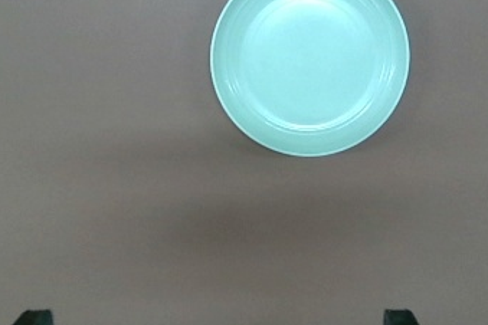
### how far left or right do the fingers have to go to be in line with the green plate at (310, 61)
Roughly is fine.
0.07 m to the right or so.

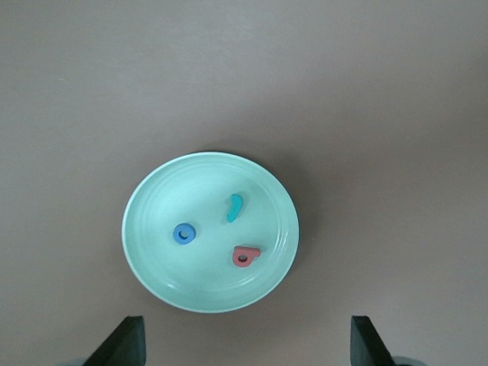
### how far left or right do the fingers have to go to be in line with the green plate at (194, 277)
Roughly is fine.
0.08 m to the left or so.

